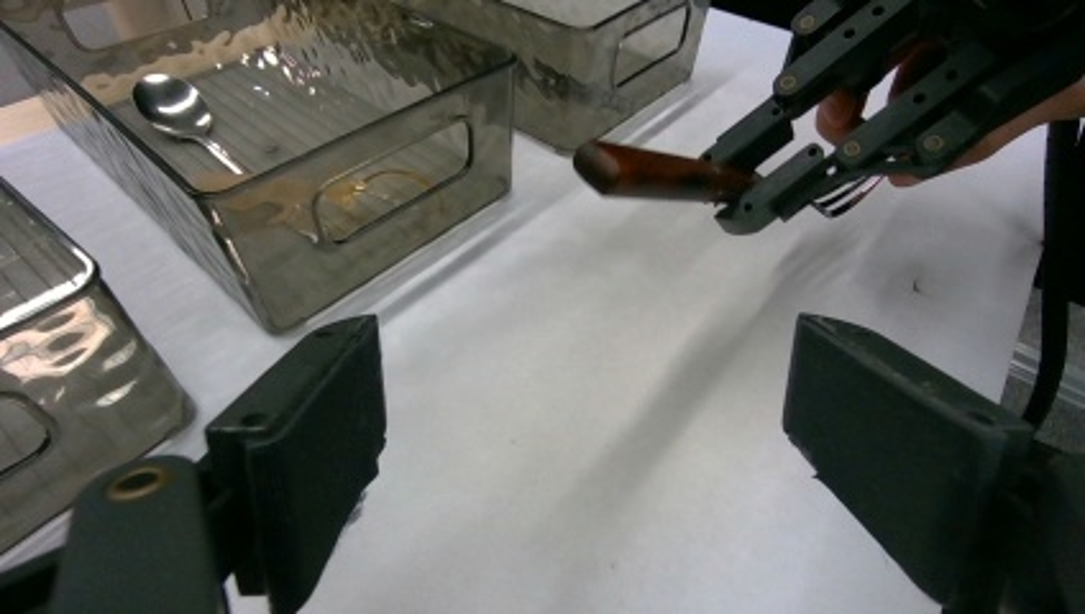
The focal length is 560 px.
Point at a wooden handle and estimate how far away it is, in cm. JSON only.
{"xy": [628, 172], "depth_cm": 15.1}
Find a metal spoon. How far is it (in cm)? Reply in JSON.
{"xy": [170, 106], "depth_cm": 32.3}
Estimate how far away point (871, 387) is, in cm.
7.8
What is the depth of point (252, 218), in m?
0.196
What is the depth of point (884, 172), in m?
0.187
